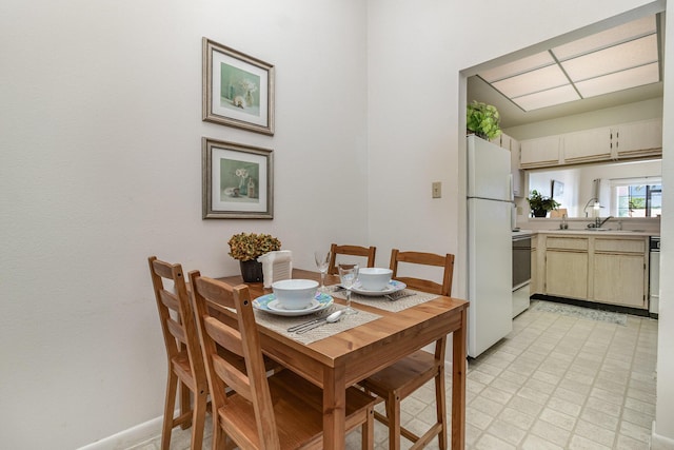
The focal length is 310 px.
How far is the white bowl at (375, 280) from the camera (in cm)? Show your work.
Endpoints: (357, 279), (391, 279)
Real size ≈ 14.2 cm
Size in pixels = 391 − 357 = 34 px
Distance from the camera = focal length × real size ÷ size in pixels = 310 × 14.2 ÷ 34 = 129.5 cm
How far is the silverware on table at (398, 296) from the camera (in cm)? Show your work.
Endpoints: (387, 299), (414, 292)
Real size ≈ 11.8 cm
Size in pixels = √((414 − 387)² + (299 − 292)²) = 28 px
Distance from the camera = focal length × real size ÷ size in pixels = 310 × 11.8 ÷ 28 = 130.6 cm
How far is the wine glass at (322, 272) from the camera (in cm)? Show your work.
Endpoints: (320, 253), (320, 288)
Real size ≈ 15.5 cm
Size in pixels = 288 − 253 = 35 px
Distance from the camera = focal length × real size ÷ size in pixels = 310 × 15.5 ÷ 35 = 137.3 cm
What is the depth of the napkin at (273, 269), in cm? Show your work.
Endpoints: (269, 251), (269, 288)
Real size ≈ 17.7 cm
Size in pixels = 288 − 251 = 37 px
Distance from the camera = focal length × real size ÷ size in pixels = 310 × 17.7 ÷ 37 = 148.3 cm
